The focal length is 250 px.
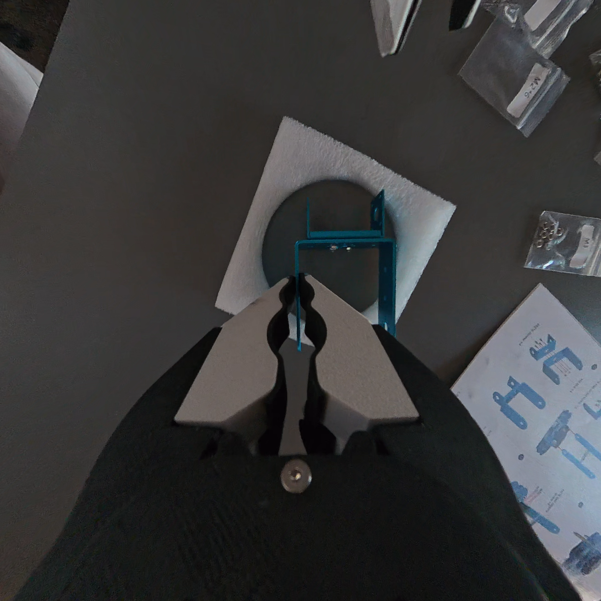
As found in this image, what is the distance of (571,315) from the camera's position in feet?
0.643

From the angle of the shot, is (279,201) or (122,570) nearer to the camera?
(122,570)

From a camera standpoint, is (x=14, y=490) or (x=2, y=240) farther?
(x=14, y=490)

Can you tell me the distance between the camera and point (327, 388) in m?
0.072

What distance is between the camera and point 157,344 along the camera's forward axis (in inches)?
6.76

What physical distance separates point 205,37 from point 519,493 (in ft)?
1.304

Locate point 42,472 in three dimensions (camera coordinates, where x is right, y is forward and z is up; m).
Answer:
(-0.188, 0.183, -0.125)

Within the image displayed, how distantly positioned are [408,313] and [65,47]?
25.3 centimetres

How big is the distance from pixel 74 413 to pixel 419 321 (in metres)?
0.255

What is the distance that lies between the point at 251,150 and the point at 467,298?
0.180 m

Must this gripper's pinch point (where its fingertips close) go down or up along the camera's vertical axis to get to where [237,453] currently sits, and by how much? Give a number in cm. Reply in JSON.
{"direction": "down", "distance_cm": 4.8}

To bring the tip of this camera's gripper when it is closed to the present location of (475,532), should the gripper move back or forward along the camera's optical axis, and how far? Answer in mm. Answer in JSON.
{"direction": "back", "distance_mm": 110}

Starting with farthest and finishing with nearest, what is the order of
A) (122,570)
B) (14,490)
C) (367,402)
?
(14,490)
(367,402)
(122,570)

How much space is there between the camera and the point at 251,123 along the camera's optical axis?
14.8 centimetres

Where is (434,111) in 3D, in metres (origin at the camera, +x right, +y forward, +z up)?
(0.083, 0.156, 0.117)

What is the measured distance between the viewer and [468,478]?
0.053 metres

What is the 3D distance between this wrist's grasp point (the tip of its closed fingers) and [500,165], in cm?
15.4

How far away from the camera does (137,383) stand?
17.6 centimetres

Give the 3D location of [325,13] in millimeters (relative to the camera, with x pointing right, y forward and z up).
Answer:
(14, 140, 159)

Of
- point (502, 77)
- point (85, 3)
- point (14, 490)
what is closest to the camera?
point (85, 3)

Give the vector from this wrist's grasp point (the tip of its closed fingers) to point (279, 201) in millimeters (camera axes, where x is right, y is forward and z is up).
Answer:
(-11, 4, 49)

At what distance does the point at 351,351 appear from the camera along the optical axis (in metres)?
0.085

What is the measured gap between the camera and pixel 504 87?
0.509 feet

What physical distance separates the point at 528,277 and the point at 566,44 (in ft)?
0.467

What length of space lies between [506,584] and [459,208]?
0.608ft

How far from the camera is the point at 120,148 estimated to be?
0.145m

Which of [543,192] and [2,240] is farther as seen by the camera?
[543,192]
